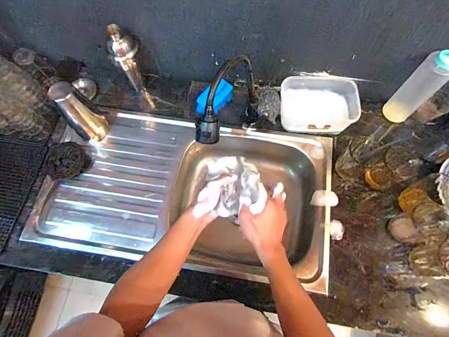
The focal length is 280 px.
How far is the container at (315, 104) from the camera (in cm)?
75.6
